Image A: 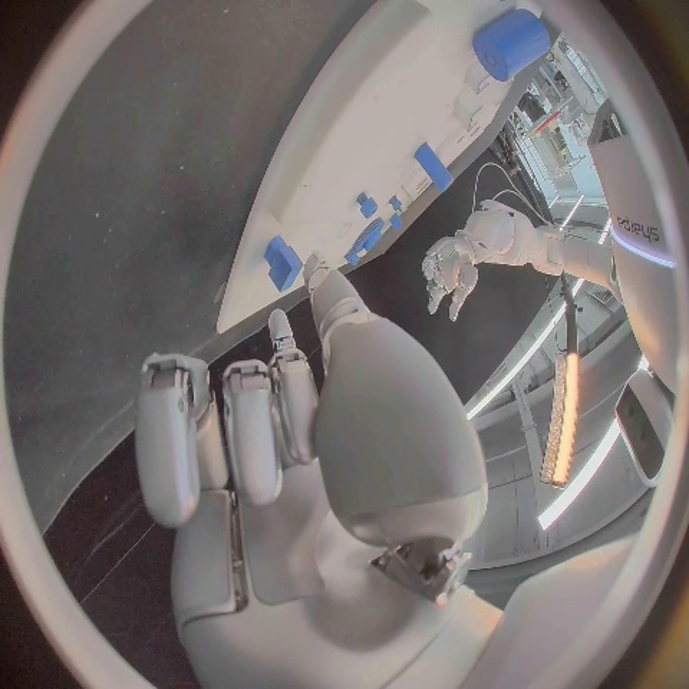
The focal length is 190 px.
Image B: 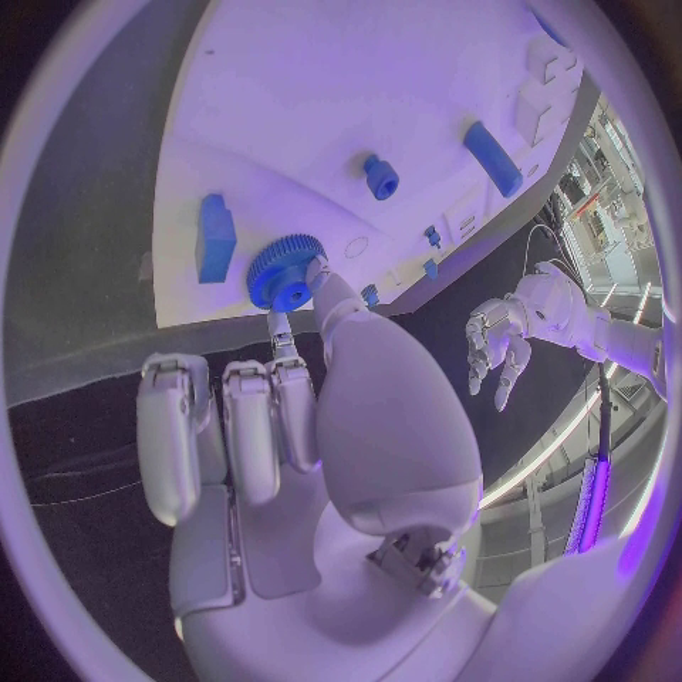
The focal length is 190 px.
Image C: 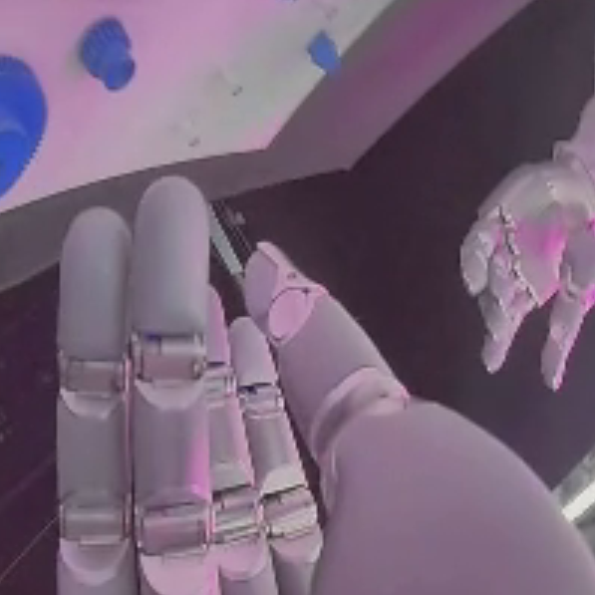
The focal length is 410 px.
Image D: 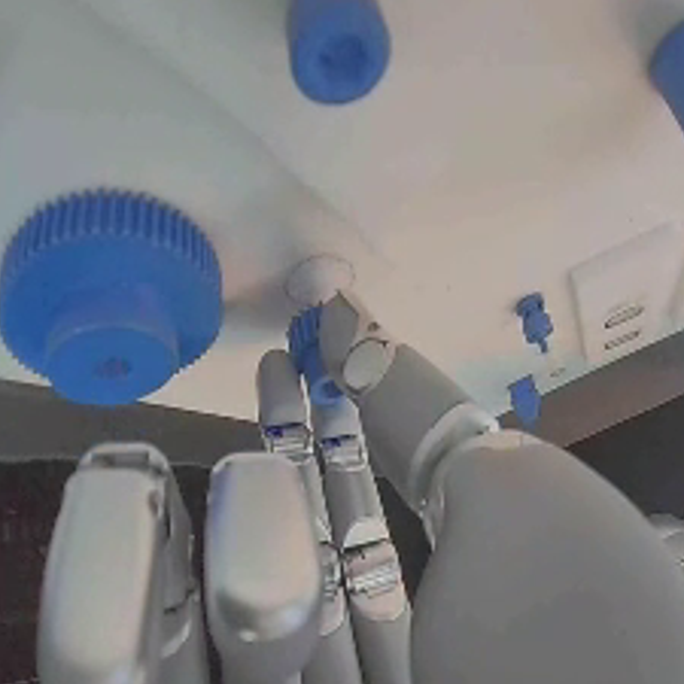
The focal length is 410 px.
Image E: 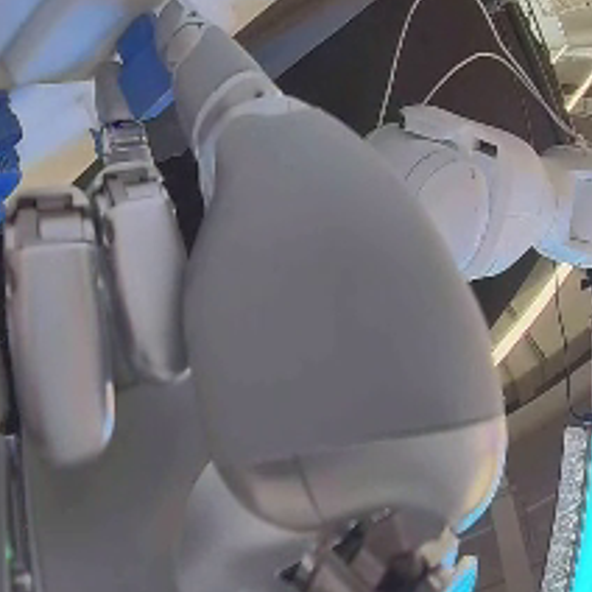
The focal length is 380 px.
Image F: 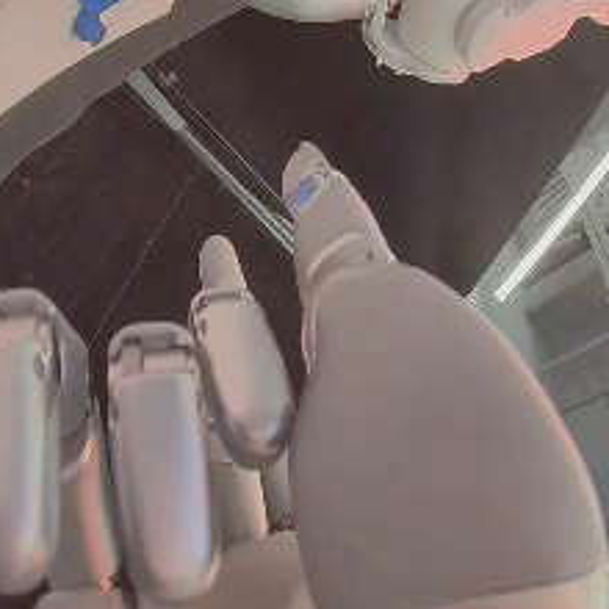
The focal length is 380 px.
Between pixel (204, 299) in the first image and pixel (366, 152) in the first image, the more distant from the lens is pixel (204, 299) in the first image.
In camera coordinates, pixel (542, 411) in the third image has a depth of 1.16 meters.
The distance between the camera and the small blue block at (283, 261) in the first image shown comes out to 0.12 meters.
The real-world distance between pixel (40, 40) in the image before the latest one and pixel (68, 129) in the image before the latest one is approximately 0.11 meters.
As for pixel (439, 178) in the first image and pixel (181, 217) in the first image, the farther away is pixel (439, 178) in the first image.
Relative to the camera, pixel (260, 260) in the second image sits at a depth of 0.11 meters.
